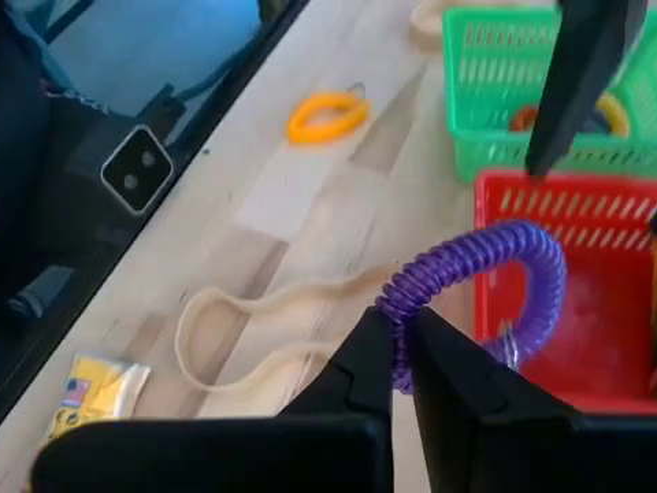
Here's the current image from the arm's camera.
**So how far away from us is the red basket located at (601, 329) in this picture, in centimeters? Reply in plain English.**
The camera sees the red basket located at (601, 329) at a depth of 22.9 cm.

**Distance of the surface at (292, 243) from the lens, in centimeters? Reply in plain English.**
In camera coordinates, the surface at (292, 243) has a depth of 27.8 cm.

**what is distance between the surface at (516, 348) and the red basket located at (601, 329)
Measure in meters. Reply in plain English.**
The direct distance between the surface at (516, 348) and the red basket located at (601, 329) works out to 0.148 m.

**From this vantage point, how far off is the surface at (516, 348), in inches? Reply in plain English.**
From where the picture was taken, the surface at (516, 348) is about 4.7 in away.

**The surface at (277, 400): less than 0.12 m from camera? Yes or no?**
no

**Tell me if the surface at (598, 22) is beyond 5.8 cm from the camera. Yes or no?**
yes

